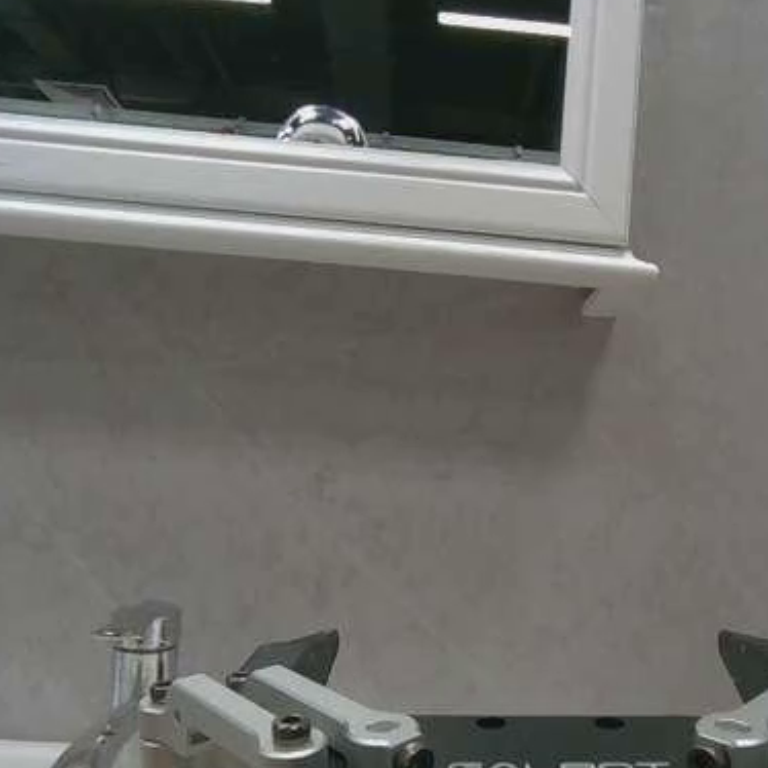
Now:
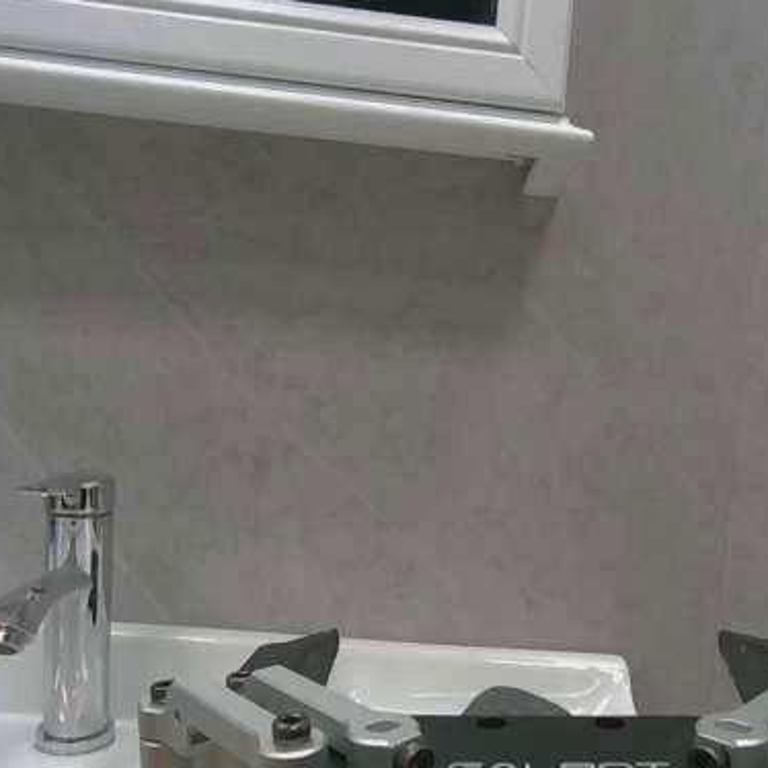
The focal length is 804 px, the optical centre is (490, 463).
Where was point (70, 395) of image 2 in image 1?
[135, 520]
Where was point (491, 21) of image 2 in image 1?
[555, 160]
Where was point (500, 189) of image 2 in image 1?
[559, 313]
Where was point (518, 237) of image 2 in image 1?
[577, 357]
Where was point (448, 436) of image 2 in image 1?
[509, 557]
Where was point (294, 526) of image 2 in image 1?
[355, 650]
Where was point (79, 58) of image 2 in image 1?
[159, 207]
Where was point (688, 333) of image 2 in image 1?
[749, 449]
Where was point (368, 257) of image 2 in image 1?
[429, 380]
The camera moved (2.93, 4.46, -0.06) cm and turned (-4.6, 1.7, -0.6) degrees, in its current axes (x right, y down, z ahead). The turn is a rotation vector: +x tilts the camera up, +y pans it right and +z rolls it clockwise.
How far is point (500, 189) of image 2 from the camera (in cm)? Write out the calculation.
In image 1: (559, 313)
Lens distortion: small
Without the rotation = (559, 313) rotated by (4.6, -1.7, 0.6) degrees = (538, 246)
Parallax in y = 246 - 189 = 57 px
Pixels from centre = 246 - 463 = -217 px
Depth = (focal length * move down - pixels from centre * move ahead) / parallax = (804 * 4.46 - (-217) * (-0.06)) / 57 = (3585.84 - 13.02) / 57 = 3572.82 / 57 = 62.7 cm
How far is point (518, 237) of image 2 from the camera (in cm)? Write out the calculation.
In image 1: (577, 357)
Lens distortion: small
Without the rotation = (577, 357) rotated by (4.6, -1.7, 0.6) degrees = (555, 292)
Parallax in y = 292 - 237 = 55 px
Pixels from centre = 292 - 463 = -171 px
Depth = (focal length * move down - pixels from centre * move ahead) / parallax = (804 * 4.46 - (-171) * (-0.06)) / 55 = (3585.84 - 10.26) / 55 = 3575.58 / 55 = 65.0 cm
